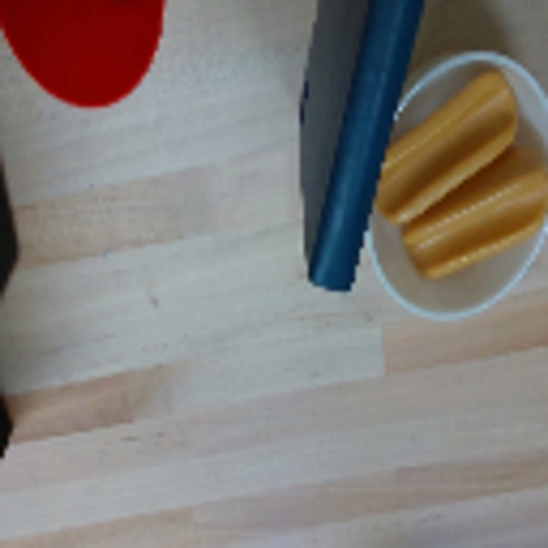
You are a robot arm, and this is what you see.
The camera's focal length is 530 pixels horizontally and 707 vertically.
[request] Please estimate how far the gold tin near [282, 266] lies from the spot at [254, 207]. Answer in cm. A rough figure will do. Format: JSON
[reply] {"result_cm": null}
